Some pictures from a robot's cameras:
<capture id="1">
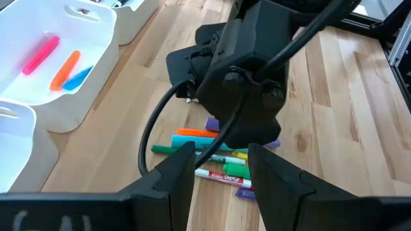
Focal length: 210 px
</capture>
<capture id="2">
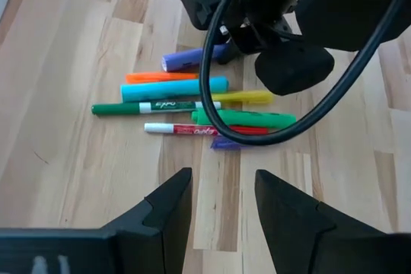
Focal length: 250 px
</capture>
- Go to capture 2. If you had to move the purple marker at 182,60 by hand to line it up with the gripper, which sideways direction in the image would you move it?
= right
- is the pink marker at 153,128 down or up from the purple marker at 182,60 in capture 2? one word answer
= down
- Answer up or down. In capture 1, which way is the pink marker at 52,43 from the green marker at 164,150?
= up
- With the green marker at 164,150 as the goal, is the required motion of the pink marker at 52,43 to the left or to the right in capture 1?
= right
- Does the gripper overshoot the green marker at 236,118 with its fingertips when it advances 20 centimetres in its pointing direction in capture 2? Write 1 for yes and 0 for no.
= 1
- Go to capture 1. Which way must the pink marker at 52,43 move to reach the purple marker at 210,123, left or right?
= right
